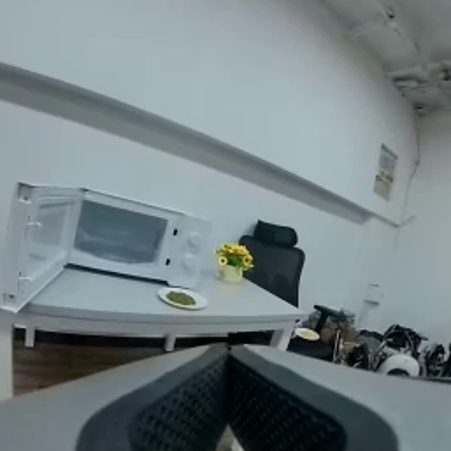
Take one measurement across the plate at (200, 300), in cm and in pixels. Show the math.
Real size ≈ 15.1 cm
Opposite edges: (158, 292), (205, 304)
Size in the image = sqrt((205 - 158)^2 + (304 - 292)^2) = 49 px
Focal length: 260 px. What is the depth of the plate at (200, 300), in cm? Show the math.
Distance from the camera = focal length * real size / size in the image = 260 * 15.1 / 49 = 80.1 cm
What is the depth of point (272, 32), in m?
1.725
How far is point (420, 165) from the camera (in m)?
3.062
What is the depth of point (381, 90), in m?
2.548
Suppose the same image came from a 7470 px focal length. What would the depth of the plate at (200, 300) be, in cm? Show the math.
Distance from the camera = focal length * real size / size in the image = 7470 * 15.1 / 49 = 2302.0 cm
